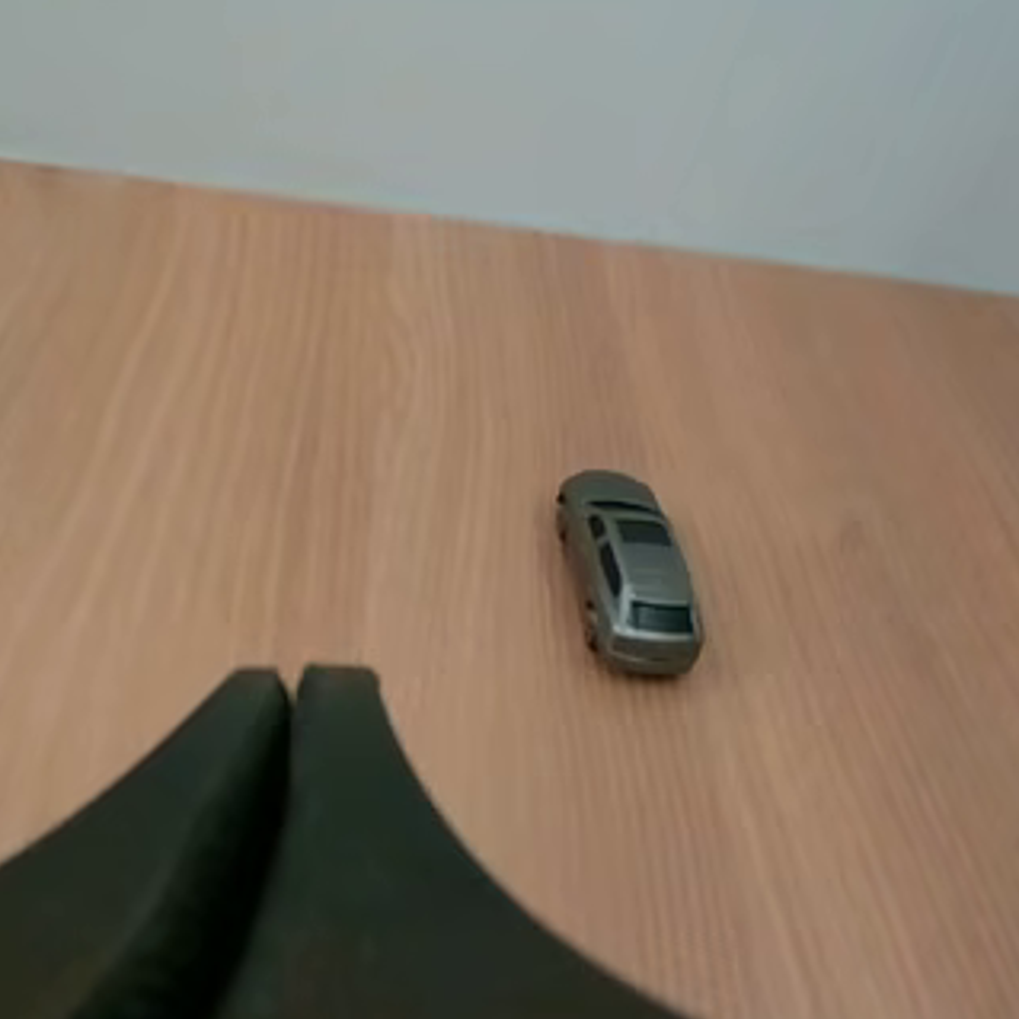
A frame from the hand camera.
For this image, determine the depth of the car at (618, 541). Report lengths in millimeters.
Approximately 315 millimeters.
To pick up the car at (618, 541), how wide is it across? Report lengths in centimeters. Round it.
Approximately 3 centimeters.
